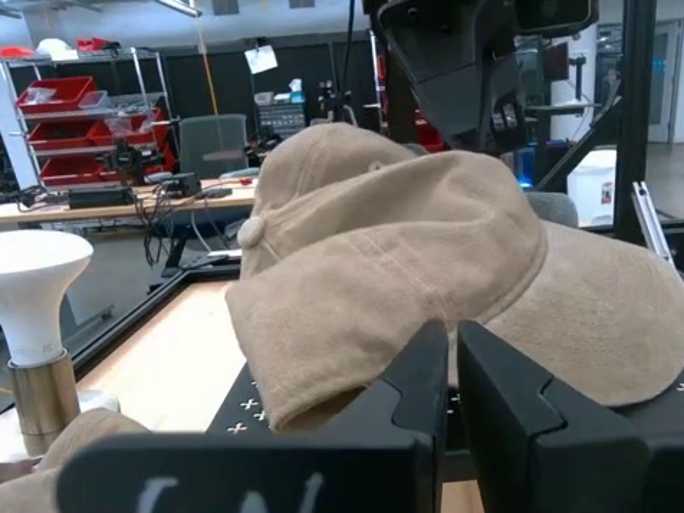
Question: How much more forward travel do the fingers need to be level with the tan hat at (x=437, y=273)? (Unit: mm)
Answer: approx. 44mm

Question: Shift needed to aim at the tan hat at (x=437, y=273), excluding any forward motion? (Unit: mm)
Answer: 2mm to the left / 1mm up

